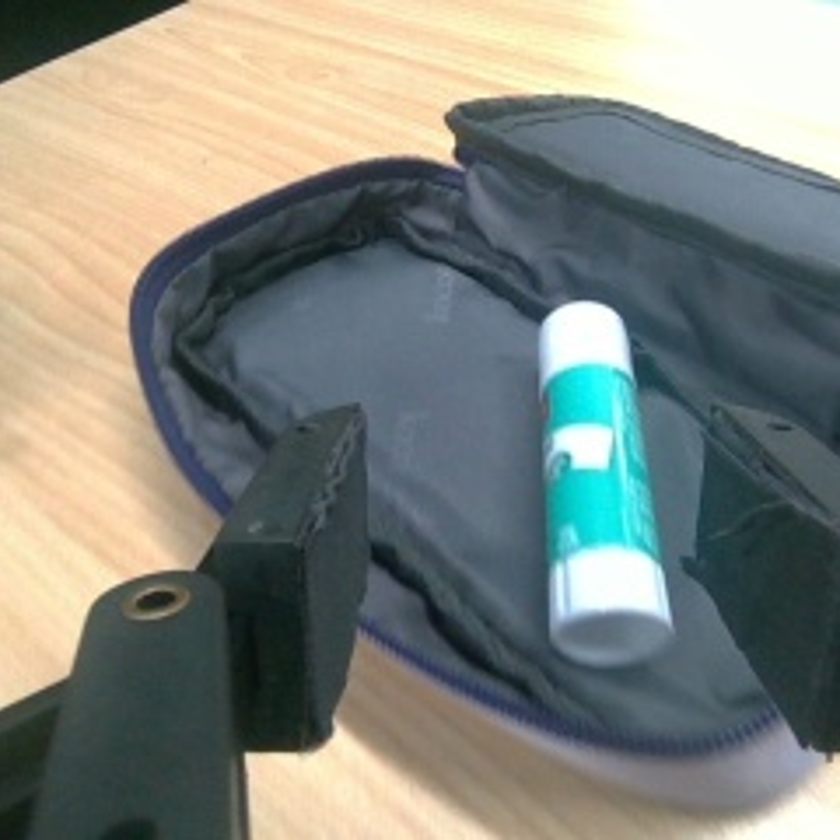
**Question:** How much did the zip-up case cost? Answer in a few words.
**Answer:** The photo can't tell.

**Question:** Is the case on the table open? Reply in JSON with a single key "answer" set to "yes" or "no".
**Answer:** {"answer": "yes"}

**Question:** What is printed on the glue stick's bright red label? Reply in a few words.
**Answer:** The label is green, not red.

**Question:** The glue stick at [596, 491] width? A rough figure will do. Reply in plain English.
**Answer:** The real-world width of the glue stick at [596, 491] is close to 2 cm.

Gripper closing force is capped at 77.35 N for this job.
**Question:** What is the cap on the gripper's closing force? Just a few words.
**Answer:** 77.35 N

